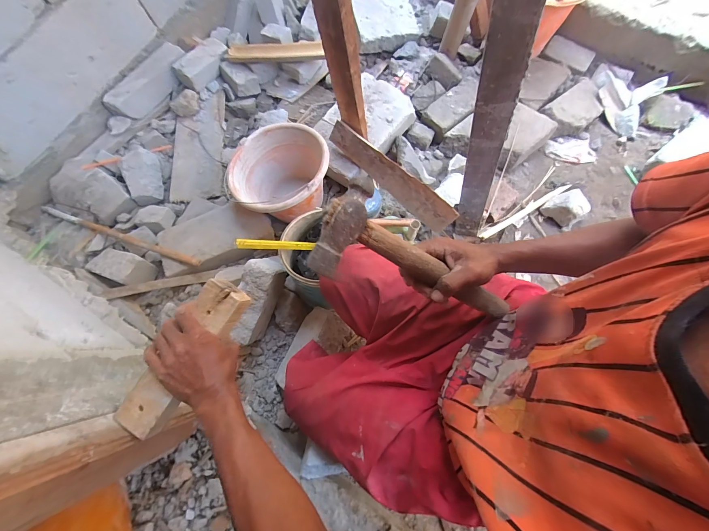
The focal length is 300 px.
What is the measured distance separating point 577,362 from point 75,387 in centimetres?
57.7

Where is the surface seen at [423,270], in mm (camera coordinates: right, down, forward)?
(77, 5, 341)

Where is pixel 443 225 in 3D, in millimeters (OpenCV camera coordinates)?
(236, -106, 800)

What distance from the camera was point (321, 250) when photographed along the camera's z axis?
27.5cm

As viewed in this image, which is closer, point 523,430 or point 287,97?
point 523,430

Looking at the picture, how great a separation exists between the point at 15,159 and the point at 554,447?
4.053 ft

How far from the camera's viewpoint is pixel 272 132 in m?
0.786

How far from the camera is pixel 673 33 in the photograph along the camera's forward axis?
839 mm

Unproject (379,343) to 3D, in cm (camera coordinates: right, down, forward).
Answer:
(4.2, 13.0, 50.3)

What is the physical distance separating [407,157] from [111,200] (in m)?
0.845

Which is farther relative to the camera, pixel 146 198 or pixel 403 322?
pixel 146 198

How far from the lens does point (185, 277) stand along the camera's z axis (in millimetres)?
785

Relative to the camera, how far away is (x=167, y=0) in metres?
0.891

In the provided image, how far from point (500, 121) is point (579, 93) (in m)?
0.692

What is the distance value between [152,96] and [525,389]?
1.197 metres

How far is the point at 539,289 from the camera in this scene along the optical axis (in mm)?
508

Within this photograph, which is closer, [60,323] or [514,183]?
[60,323]

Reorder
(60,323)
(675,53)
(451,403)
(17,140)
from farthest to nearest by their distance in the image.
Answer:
(675,53) > (17,140) > (60,323) > (451,403)

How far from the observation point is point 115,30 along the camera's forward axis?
0.829m

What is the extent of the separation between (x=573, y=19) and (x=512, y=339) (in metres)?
1.053

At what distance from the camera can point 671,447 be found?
14.5cm

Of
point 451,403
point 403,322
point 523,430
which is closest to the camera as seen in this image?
point 523,430

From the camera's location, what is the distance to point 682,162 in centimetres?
30.0
